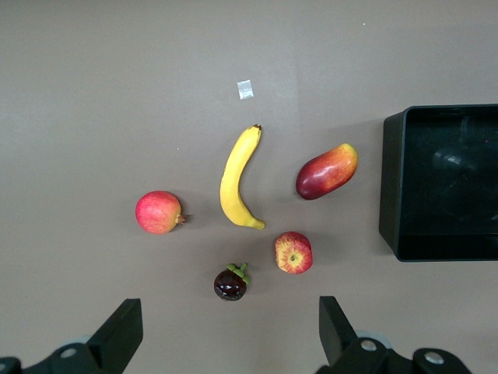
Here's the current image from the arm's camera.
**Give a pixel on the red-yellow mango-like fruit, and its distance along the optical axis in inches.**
(326,171), 19.4 in

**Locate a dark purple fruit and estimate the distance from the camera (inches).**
(230,284), 21.6 in

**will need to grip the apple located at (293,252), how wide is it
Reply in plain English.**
The apple located at (293,252) is roughly 2.5 in across.

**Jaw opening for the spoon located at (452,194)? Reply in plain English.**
I'd need a view that shows the spoon, and this one doesn't.

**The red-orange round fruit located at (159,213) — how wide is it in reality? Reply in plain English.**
The breadth of the red-orange round fruit located at (159,213) is about 3.1 in.

